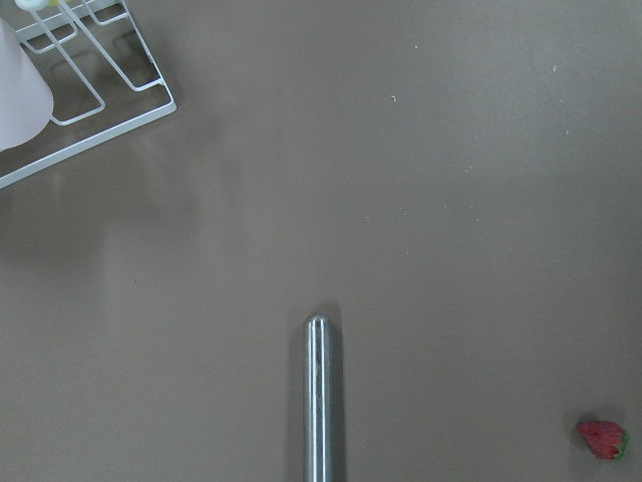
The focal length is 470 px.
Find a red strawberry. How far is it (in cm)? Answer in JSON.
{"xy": [605, 437], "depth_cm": 38.3}
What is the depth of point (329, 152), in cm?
44.3
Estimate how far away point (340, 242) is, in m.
0.426
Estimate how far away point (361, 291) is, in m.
0.418
